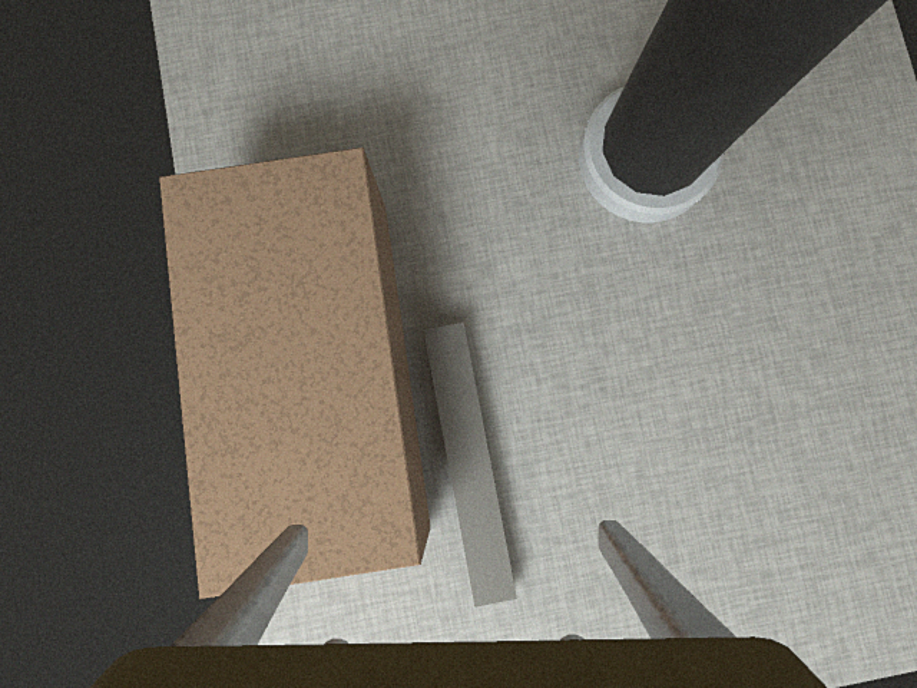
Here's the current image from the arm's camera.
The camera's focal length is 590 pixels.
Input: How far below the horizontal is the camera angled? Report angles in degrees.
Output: ~83 deg
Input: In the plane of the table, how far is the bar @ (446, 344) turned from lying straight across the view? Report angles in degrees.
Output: ~79 deg
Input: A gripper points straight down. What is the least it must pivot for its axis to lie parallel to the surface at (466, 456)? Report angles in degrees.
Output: ~90 deg
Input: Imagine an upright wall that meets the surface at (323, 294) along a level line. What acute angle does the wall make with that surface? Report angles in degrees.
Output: ~90 deg
